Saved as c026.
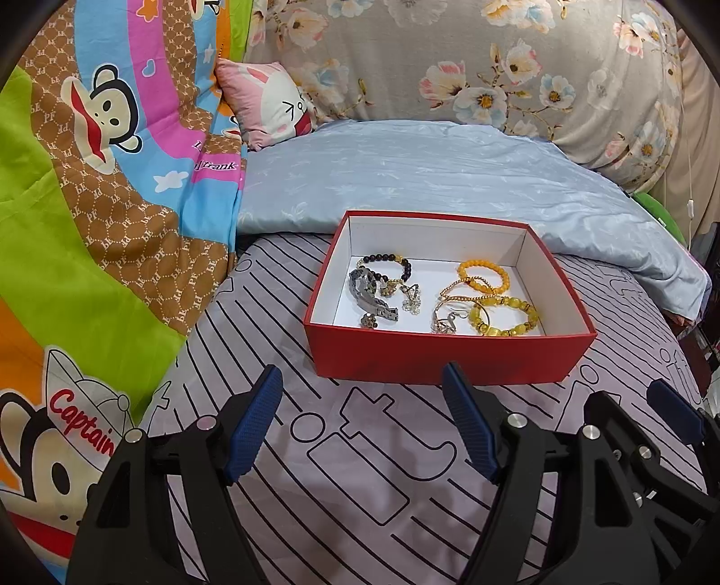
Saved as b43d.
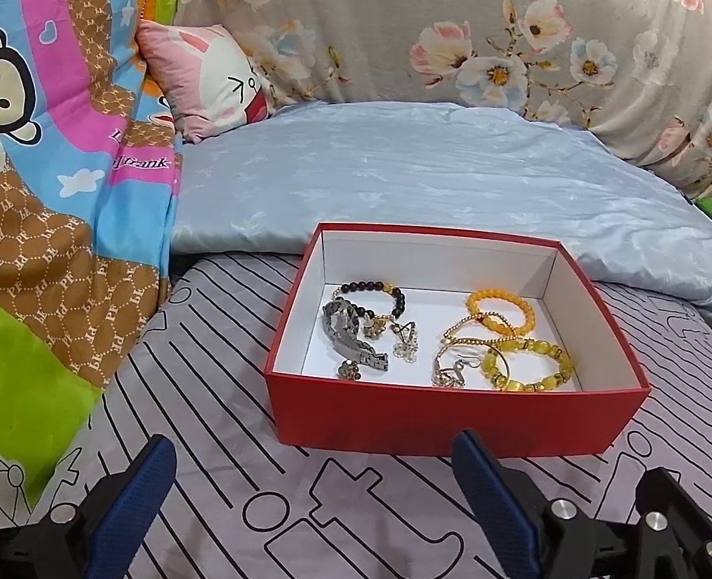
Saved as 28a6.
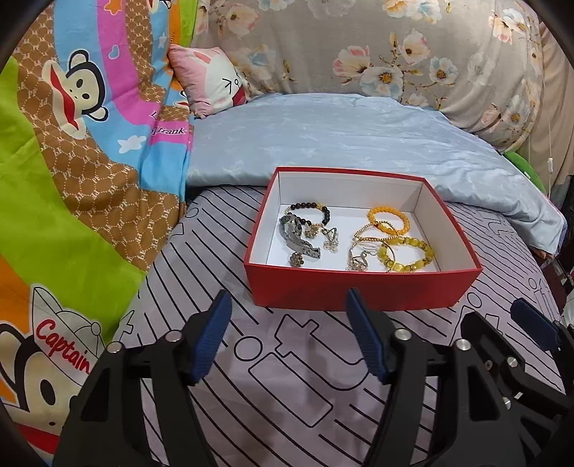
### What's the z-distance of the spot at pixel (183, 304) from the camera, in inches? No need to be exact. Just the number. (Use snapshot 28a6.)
8

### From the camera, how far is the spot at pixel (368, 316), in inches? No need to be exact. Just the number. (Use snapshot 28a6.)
3

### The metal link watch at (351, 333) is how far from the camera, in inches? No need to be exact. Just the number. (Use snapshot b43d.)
11

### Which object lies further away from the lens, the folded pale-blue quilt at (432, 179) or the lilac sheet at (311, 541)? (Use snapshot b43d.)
folded pale-blue quilt

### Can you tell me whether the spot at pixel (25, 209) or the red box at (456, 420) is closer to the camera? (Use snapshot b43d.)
red box at (456, 420)

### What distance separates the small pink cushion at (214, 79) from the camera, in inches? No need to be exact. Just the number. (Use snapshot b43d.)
29

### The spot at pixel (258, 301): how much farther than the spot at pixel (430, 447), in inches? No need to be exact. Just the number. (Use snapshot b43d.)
5

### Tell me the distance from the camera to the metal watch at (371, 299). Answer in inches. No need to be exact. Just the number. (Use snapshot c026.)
11

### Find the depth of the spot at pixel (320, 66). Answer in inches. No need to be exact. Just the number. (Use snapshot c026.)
31

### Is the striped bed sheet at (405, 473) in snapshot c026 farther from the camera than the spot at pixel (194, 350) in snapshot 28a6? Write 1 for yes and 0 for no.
1

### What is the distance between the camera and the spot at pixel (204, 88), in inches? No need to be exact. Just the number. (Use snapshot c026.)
20

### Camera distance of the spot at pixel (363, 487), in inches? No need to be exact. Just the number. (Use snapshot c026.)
6

